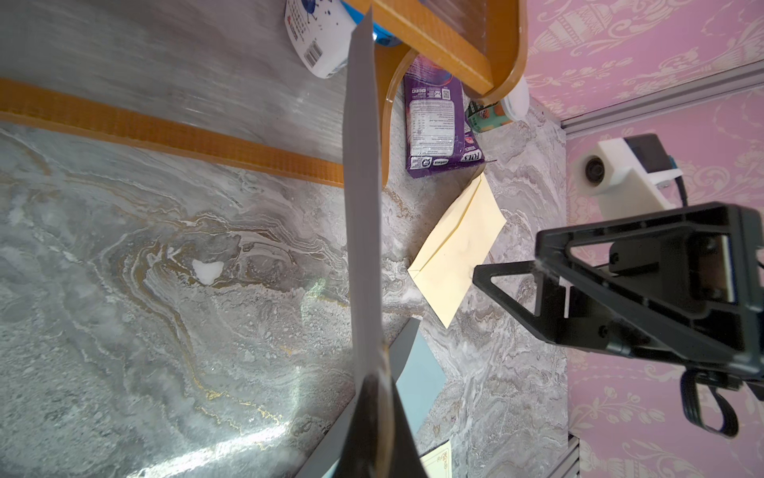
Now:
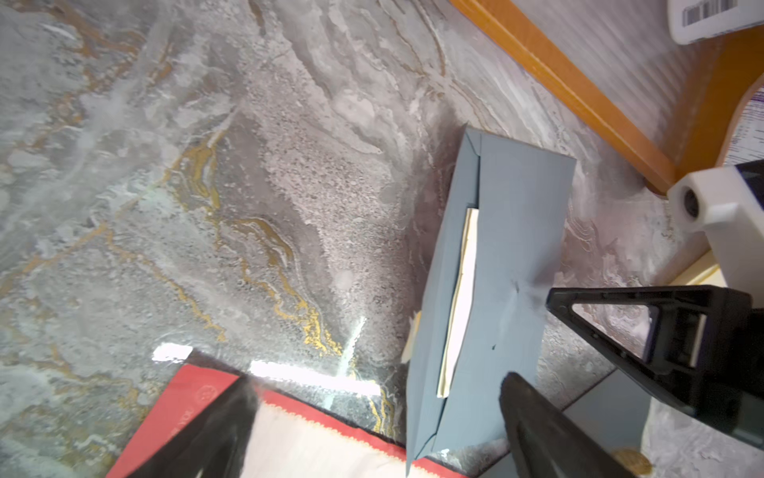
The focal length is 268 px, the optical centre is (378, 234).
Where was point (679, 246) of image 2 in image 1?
[419, 219]
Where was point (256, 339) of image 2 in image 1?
out of view
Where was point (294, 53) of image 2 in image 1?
out of view
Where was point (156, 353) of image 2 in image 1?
out of view
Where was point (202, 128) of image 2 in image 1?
out of view
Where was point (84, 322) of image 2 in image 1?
out of view
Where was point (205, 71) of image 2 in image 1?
out of view
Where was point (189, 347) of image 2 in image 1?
out of view
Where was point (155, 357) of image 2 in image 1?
out of view
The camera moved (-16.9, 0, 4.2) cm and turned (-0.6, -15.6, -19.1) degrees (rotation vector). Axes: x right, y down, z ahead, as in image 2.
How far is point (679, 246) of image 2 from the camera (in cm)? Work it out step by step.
In image 1: (419, 219)
Lens distortion: small
Without the rotation = (419, 219) rotated by (0.6, 15.6, 19.1) degrees = (501, 243)
Shift in x = 501 - 679 = -178 px
Pixels from centre = 501 - 378 = 123 px
Depth = (focal length * move right - pixels from centre * move ahead) / shift = (268 * (-16.9) - 123 * 4.2) / (-178) = (-4529.2 - 516.6) / (-178) = -5045.8 / (-178) = 28.3 cm
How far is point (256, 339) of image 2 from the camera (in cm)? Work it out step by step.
In image 1: out of view, so can't triangulate
Depth ~ 14.9 cm
